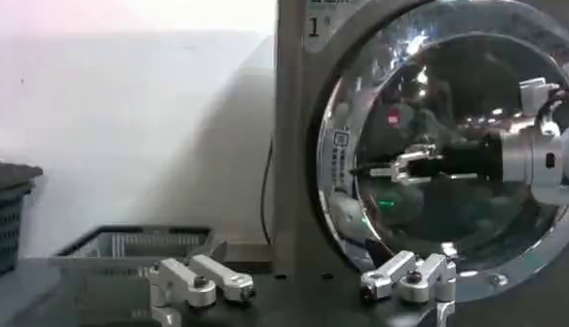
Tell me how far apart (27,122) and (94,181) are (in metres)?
0.349

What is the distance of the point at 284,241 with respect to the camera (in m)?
0.628

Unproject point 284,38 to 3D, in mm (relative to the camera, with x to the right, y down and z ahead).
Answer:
(1, -227, 589)

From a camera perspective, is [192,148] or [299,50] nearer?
[299,50]

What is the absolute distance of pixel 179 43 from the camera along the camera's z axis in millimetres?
1295

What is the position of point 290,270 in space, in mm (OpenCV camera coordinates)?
(13, 212, 634)

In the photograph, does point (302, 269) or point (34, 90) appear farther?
point (34, 90)

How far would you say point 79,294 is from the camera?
0.937m

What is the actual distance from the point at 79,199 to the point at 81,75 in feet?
1.715

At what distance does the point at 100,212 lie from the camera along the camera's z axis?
1.390 meters

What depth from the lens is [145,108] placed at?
1332mm

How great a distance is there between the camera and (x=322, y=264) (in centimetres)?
62.8

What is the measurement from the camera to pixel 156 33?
4.219 feet

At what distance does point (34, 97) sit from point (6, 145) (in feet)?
0.781

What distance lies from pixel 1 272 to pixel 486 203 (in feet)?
5.556

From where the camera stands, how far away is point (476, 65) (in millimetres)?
585

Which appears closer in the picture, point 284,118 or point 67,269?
point 284,118

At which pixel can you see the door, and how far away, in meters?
(460, 134), 0.599 meters
